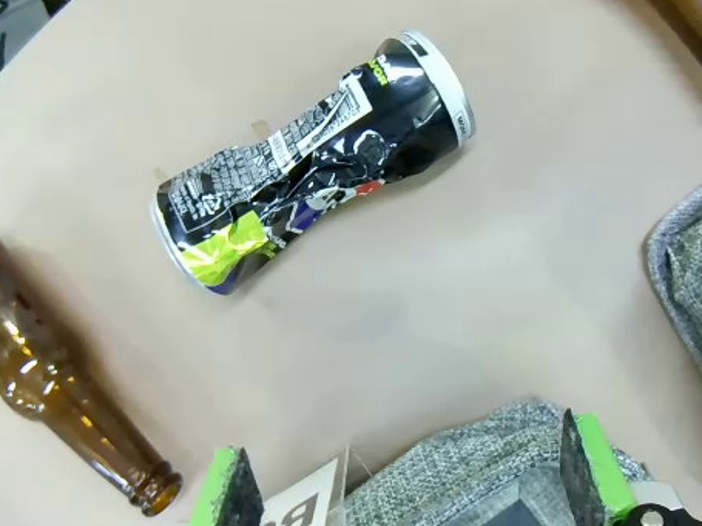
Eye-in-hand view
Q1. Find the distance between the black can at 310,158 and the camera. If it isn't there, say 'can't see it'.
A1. 21.8cm

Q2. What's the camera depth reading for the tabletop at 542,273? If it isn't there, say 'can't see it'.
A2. 23.4cm

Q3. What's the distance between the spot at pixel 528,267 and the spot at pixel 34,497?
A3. 29.8cm

